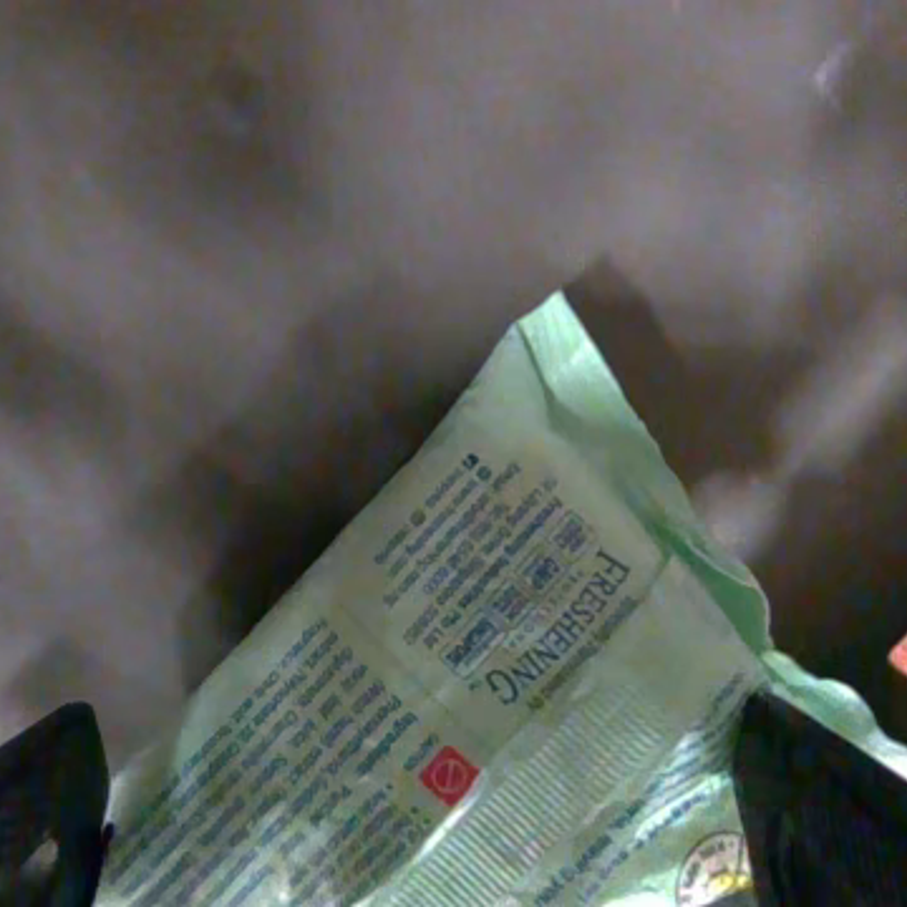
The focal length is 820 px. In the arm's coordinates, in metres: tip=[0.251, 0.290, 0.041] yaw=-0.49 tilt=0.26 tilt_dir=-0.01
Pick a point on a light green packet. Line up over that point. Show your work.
Light green packet: pixel (454, 744)
Going straight down, the gripper lands at: (417, 745)
Offset right in the image: about 0.003 m
Offset up in the image: about 0.005 m
Image right, in the arm's axes = (cos(yaw), sin(yaw)) = (cos(-0.49), sin(-0.49)) = (0.882, -0.471)
Image up, in the arm's axes = (-sin(yaw), cos(yaw)) = (0.471, 0.882)
Move = offset right * image right + offset up * image up = 0.003 * (0.882, -0.471) + 0.005 * (0.471, 0.882) = (0.005, 0.003) m
Goal = tip + move = (0.251, 0.290) + (0.005, 0.003) = (0.256, 0.293) m
Length of the move = sqrt(0.005^2 + 0.003^2) = 0.006 m
Lined up already (within 0.02 m)? 0.006 < 0.02, so yes
